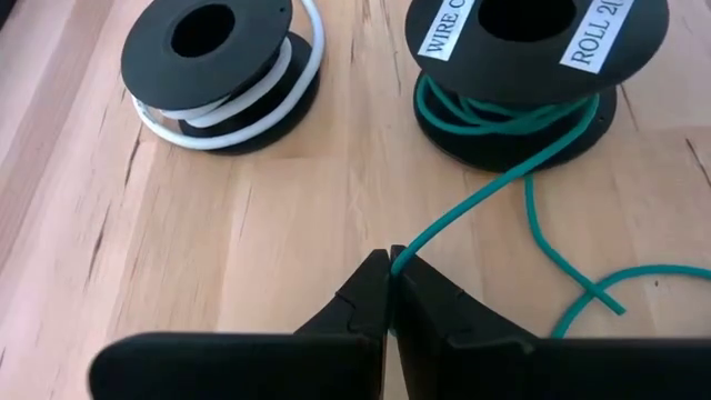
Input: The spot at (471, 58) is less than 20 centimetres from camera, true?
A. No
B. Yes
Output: B
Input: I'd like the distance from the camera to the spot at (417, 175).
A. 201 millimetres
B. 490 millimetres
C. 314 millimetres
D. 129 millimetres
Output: D
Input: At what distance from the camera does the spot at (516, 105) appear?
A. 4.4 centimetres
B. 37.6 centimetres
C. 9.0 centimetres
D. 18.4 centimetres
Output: C
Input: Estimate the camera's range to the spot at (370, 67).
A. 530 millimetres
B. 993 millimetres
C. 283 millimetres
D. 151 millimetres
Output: D
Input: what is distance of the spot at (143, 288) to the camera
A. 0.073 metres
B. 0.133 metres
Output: B
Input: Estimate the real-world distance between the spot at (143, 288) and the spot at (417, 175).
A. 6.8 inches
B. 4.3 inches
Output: B
